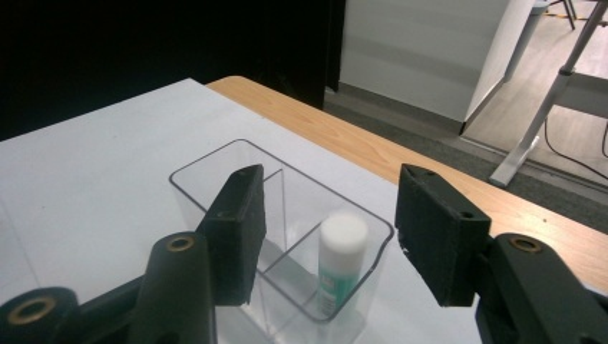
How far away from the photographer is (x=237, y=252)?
73mm

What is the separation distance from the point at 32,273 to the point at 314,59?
1.094 metres

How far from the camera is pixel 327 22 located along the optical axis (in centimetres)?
108.2

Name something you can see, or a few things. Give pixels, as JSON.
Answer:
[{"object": "bottle", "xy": [342, 261]}]

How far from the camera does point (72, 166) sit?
1.175 feet

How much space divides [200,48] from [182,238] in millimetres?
1081

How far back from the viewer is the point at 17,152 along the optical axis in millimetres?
377

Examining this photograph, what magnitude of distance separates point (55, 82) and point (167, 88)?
1.417 feet

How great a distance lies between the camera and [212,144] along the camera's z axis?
1.298 feet

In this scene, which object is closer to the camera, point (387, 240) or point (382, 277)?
point (387, 240)

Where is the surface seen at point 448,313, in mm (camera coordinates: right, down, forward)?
(107, 105, 228)

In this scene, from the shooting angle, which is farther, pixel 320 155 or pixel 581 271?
pixel 320 155

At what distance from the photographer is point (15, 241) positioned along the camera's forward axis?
278 mm

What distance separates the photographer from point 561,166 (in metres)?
1.403

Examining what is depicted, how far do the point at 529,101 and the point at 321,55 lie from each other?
151.1cm

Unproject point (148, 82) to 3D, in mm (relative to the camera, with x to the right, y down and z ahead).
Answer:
(-460, -265, 920)

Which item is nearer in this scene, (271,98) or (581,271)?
(581,271)

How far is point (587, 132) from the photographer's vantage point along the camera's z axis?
1.625 m
